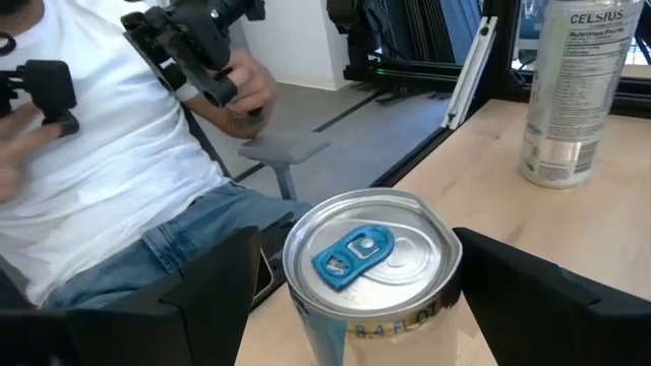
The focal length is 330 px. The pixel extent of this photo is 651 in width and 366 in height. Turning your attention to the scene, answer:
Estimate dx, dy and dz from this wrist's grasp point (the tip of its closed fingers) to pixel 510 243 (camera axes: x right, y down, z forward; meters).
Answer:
(0.129, 0.028, 0.148)

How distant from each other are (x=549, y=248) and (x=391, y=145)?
167.9cm

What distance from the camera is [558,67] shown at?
0.246 metres

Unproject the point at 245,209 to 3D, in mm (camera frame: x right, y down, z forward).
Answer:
(-133, 40, 512)

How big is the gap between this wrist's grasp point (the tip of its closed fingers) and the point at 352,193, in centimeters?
1.8

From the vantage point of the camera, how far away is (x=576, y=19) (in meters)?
0.224

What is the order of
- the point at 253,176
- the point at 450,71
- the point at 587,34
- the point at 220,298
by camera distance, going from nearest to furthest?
the point at 220,298, the point at 587,34, the point at 450,71, the point at 253,176

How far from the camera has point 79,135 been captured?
414mm

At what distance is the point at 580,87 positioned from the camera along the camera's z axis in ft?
0.802

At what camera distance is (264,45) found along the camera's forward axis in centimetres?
289.0

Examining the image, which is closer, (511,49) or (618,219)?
(618,219)

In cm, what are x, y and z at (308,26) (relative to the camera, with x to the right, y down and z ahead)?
(-17.9, -122.6, 256.5)

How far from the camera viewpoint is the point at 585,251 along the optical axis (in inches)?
9.40

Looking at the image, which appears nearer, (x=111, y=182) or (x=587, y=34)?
(x=587, y=34)

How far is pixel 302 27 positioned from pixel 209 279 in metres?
2.828

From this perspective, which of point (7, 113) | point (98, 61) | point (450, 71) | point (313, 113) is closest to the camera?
point (7, 113)

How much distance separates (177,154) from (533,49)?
52.8cm

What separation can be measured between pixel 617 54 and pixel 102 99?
0.535 m

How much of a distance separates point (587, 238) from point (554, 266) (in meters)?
0.225

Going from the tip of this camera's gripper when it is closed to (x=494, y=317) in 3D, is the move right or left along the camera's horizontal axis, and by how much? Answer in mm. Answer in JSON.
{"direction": "right", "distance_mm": 30}

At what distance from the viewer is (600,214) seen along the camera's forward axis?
0.266m

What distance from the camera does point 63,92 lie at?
35.3 cm

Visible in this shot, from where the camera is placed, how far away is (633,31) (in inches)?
8.85

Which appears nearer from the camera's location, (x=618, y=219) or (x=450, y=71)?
(x=618, y=219)

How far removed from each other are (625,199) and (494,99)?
0.234 metres

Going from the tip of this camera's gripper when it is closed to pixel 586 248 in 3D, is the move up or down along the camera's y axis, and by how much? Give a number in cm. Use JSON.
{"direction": "down", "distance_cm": 2.9}

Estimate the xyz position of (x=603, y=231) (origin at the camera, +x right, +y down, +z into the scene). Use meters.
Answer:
(0.209, 0.036, 0.251)
